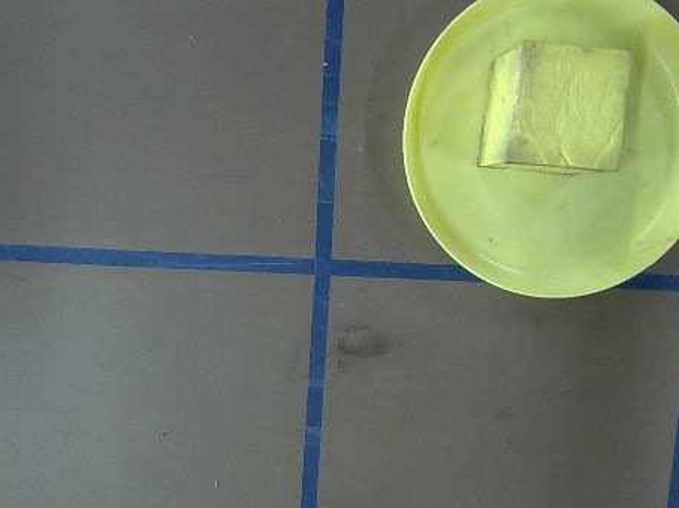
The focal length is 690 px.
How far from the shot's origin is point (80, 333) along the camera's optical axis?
41.4 cm

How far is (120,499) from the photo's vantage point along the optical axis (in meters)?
0.424

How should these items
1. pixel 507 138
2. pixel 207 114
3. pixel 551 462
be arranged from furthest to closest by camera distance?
1. pixel 551 462
2. pixel 207 114
3. pixel 507 138

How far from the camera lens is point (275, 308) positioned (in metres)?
0.422

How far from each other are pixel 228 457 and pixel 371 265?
5.94 inches

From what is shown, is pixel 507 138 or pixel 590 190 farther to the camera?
pixel 590 190

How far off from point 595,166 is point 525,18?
107 mm

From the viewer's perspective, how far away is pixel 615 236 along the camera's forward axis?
1.411 feet

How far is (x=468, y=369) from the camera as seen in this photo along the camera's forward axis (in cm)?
43.4

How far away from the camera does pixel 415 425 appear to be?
43.4cm

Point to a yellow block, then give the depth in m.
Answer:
(557, 109), 0.364 m

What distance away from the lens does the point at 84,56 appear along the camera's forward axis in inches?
15.83

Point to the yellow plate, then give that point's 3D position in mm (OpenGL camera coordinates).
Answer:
(456, 197), at (71, 34, -422)

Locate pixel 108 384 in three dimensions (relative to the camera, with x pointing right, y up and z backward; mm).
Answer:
(-142, -81, -418)

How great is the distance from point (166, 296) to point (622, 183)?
28.6cm

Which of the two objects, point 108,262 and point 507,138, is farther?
point 108,262

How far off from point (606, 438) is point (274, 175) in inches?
10.58

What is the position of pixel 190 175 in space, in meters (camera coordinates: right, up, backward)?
(-0.089, 0.047, -0.412)

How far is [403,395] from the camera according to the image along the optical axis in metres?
0.432
